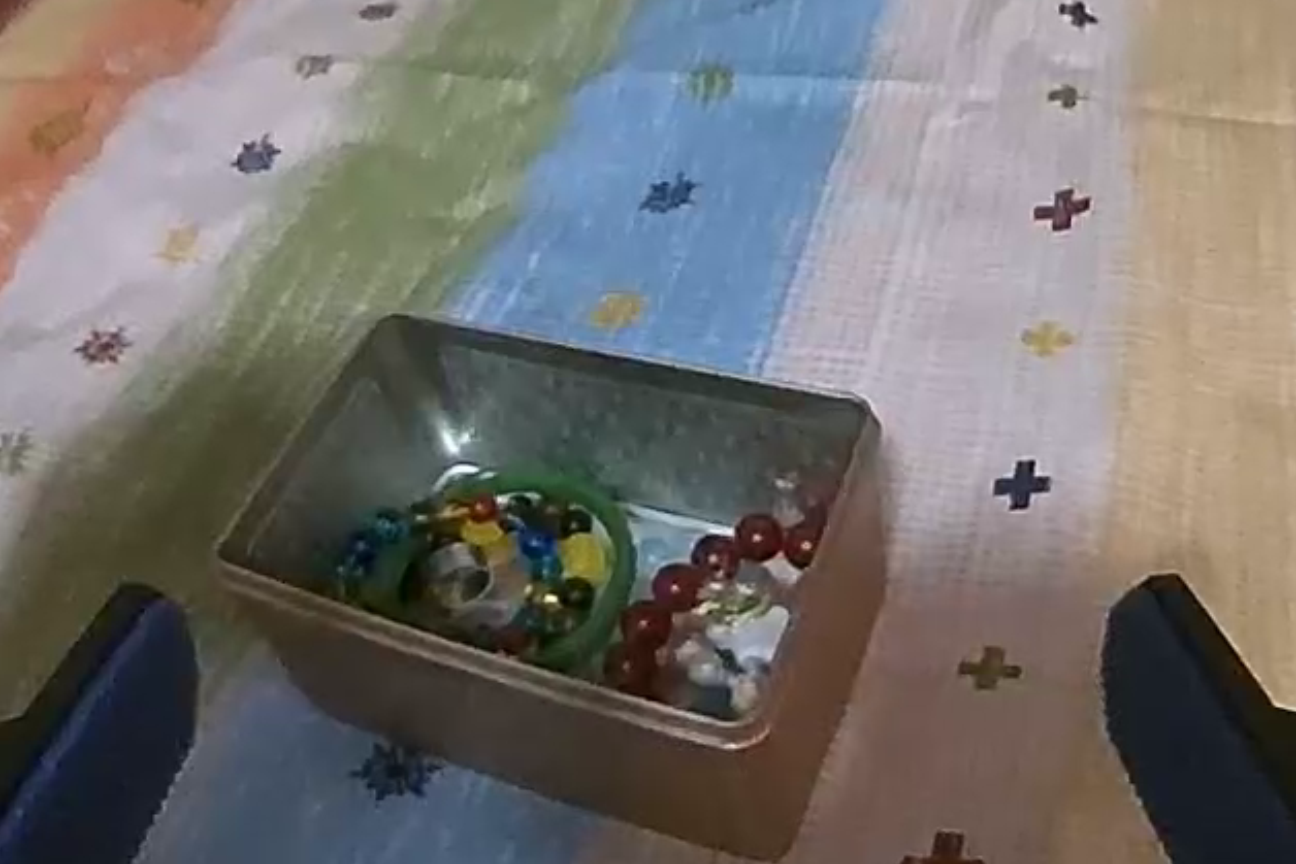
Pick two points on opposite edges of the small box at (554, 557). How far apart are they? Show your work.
True size ≈ 10.8 cm
Edges: (484, 770), (622, 356)
Size in pixels = √((622 - 484)² + (770 - 356)²) = 436 px
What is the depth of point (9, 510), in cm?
38.5
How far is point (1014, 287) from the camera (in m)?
0.390
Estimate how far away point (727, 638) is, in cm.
31.1
